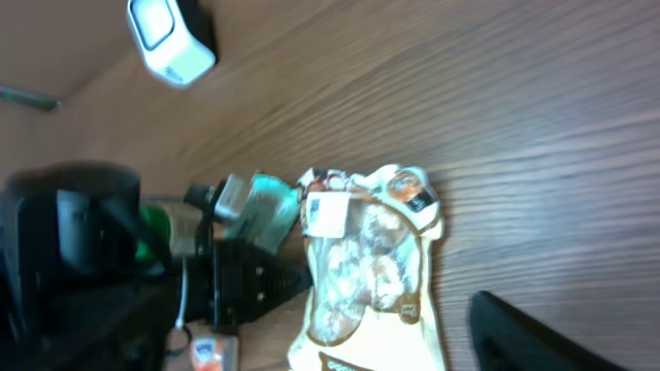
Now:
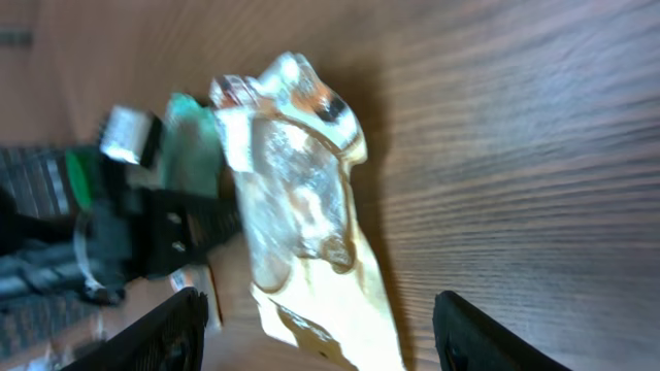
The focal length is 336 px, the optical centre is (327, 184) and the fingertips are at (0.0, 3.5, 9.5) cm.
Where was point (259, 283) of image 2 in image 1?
[320, 341]
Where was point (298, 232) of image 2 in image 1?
[373, 289]
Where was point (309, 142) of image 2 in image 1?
[397, 222]
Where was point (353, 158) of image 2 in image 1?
[426, 237]
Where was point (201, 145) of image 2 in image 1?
[278, 214]
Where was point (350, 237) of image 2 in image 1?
[419, 296]
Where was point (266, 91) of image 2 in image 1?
[363, 182]
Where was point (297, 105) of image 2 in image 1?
[390, 195]
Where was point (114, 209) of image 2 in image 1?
[233, 256]
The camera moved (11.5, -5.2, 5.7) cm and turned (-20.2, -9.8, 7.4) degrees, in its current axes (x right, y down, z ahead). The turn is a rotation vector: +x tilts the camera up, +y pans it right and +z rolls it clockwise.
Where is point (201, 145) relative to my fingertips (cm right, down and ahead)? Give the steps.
Match in image 1: (278, 214)
Lens distortion: small
With the camera's turn undone = (278, 214) rotated by (20.2, 9.8, -7.4) degrees = (332, 96)
Disparity in x = 332 - 201 = 131 px
Pixels from centre = 332 - 327 = 5 px
Depth = (focal length · move right - pixels from centre · move ahead) / disparity = (336 · 11.5 - 5 · 5.7) / 131 = (3864 - 28.5) / 131 = 3835.5 / 131 = 29.3 cm
Right of the camera = (x - centre x) · depth / focal length = (201 - 327) · 29.3 / 336 = -11.0 cm
Down from the camera = (y - centre y) · depth / focal length = (145 - 184) · 29.3 / 336 = -3.4 cm
From the fingertips = (right, down, depth) - fingertips = (-11.0, -3.4, 29.3) - (0.0, 3.5, 9.5) = (-11.0, -6.9, 19.8) cm
Would closing now pinch that exact spot? no
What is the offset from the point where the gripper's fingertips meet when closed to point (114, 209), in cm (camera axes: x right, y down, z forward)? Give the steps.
Match in image 1: (233, 256)
Lens distortion: small
With the camera's turn undone = (233, 256) rotated by (20.2, 9.8, -7.4) degrees = (296, 143)
Disparity in x = 296 - 114 = 182 px
Pixels from centre = 296 - 327 = -31 px
Depth = (focal length · move right - pixels from centre · move ahead) / disparity = (336 · 11.5 - (-31) · 5.7) / 182 = (3864 - (-176.7)) / 182 = 4040.7 / 182 = 22.2 cm
Right of the camera = (x - centre x) · depth / focal length = (114 - 327) · 22.2 / 336 = -14.1 cm
Down from the camera = (y - centre y) · depth / focal length = (209 - 184) · 22.2 / 336 = 1.7 cm
From the fingertips = (right, down, depth) - fingertips = (-14.1, 1.7, 22.2) - (0.0, 3.5, 9.5) = (-14.1, -1.8, 12.7) cm
Would closing now pinch that exact spot? no
